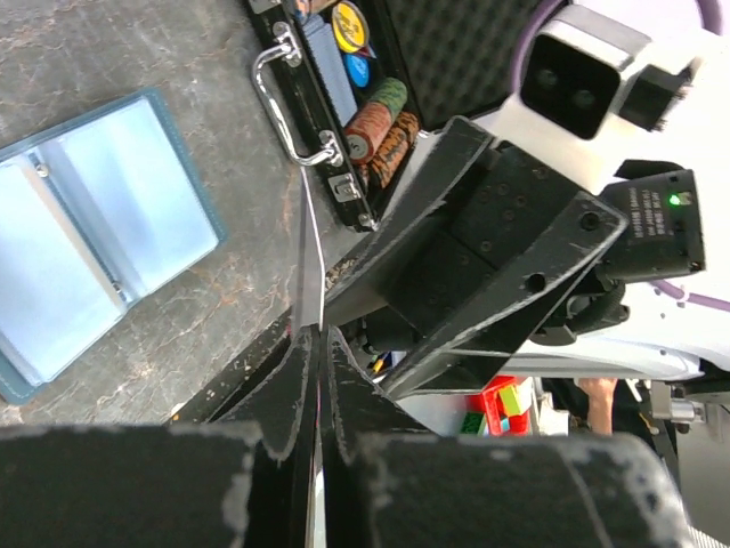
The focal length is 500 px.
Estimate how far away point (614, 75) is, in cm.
19.1
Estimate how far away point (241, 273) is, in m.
0.378
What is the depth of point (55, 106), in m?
0.260
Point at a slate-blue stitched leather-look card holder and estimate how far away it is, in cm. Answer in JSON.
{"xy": [27, 244], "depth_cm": 23.2}
